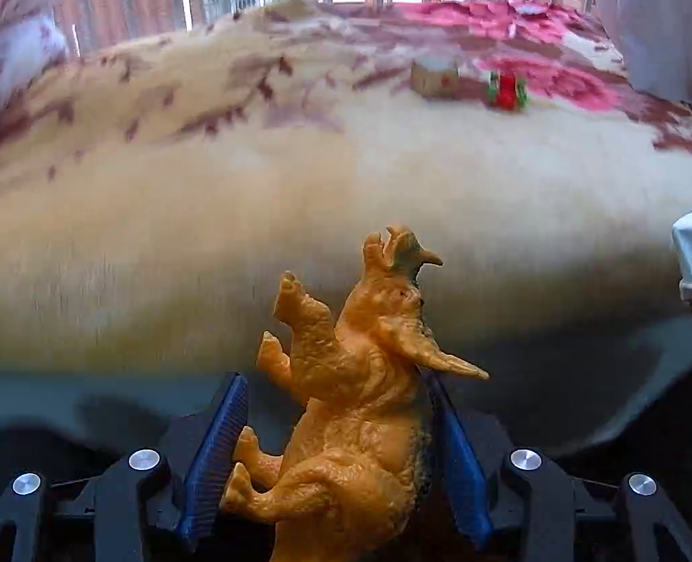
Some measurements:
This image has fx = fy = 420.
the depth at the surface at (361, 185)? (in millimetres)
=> about 215 mm
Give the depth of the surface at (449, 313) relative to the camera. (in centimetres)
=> about 19.3 cm
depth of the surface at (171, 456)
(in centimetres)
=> about 7.8 cm
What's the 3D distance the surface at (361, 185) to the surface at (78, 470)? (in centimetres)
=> about 21.5 cm
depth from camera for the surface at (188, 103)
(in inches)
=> about 14.1 in
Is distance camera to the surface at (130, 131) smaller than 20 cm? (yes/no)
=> no
